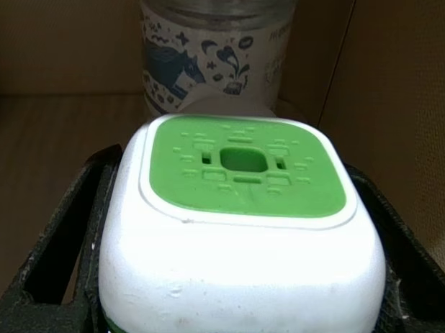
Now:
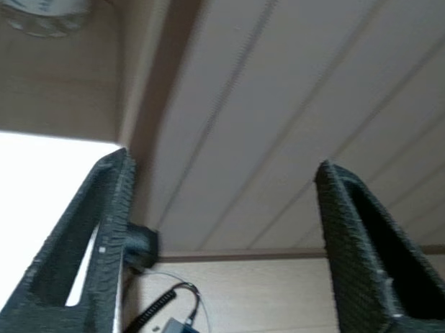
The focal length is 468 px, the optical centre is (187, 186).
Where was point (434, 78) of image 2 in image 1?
out of view
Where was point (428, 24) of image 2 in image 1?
out of view
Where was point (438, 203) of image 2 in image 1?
out of view
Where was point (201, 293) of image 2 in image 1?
out of view
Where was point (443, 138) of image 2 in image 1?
out of view
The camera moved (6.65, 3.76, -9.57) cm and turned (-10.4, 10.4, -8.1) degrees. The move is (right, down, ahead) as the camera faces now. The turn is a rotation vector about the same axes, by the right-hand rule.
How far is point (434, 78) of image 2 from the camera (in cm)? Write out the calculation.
In image 1: out of view, so can't triangulate
Estimated depth ≈ 55.5 cm
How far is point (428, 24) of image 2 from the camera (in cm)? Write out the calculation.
In image 1: out of view, so can't triangulate
Estimated depth ≈ 47.6 cm
